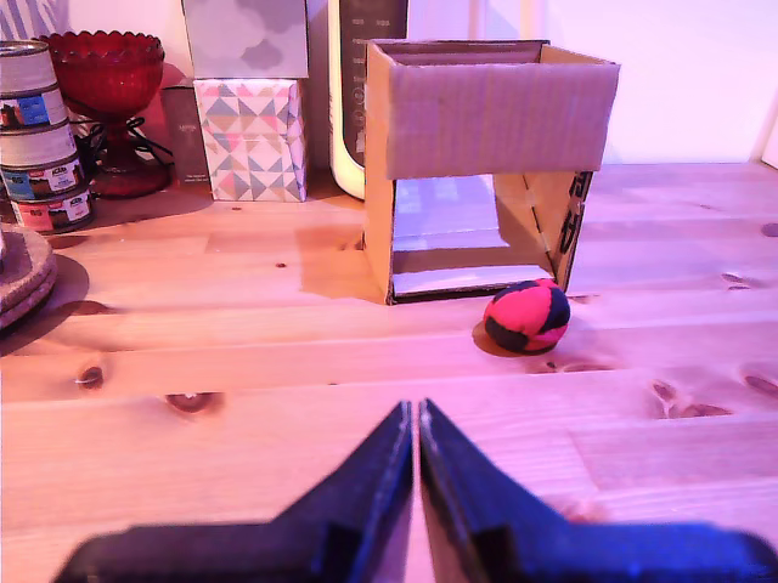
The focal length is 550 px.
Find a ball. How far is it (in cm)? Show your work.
Location: (528, 316)
Edge pixels: (484, 316), (569, 316)
Span in the image = 569 - 484 = 85 px
Actual span: about 5.5 cm
Distance from the camera = focal length * actual span / span in the image = 550 * 5.5 / 85 = 35.6 cm
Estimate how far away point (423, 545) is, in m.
0.253
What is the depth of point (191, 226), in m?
0.527
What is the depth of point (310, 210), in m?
0.562
